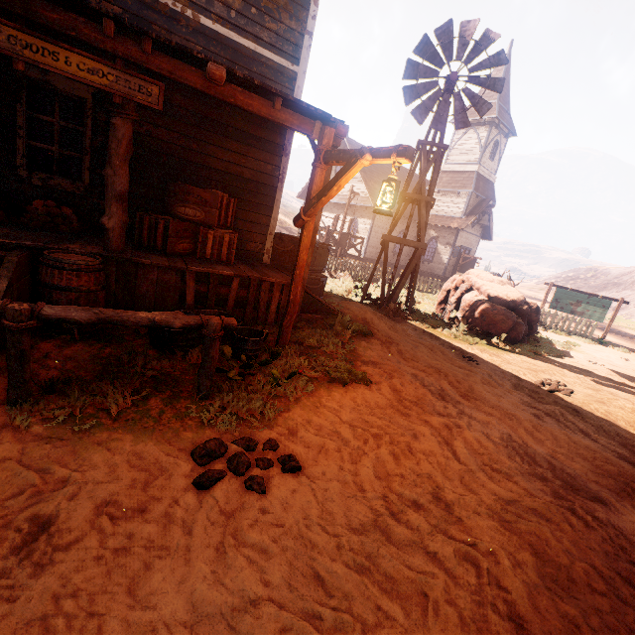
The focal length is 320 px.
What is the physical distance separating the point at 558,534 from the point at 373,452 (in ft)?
5.50

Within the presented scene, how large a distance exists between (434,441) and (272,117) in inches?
197

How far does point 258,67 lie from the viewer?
6.23m

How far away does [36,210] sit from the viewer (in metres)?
5.07

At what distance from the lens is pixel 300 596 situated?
6.01 feet

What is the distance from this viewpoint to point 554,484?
343 centimetres

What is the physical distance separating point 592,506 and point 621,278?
230 ft

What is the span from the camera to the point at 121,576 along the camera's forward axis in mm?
1719

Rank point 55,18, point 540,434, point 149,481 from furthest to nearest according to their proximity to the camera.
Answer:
point 540,434
point 55,18
point 149,481

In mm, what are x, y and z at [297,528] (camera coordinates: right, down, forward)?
(-143, 1485, 2236)

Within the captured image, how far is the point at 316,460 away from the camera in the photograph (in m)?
2.96

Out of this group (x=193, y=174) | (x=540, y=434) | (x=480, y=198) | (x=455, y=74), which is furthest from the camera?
(x=480, y=198)

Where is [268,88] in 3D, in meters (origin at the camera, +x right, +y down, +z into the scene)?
(-0.69, -3.19, 4.43)

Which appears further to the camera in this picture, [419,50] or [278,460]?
[419,50]

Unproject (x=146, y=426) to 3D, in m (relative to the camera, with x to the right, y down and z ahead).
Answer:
(-1.54, 0.98, 2.86)

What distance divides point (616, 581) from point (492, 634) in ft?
4.52

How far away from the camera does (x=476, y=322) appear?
33.2 ft

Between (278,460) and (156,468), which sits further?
(278,460)

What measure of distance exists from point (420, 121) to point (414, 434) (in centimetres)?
939

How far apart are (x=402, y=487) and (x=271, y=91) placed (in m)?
5.24

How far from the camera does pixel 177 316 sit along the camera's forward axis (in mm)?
3156

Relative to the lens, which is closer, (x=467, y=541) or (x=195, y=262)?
(x=467, y=541)

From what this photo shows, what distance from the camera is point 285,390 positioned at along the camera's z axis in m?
3.94
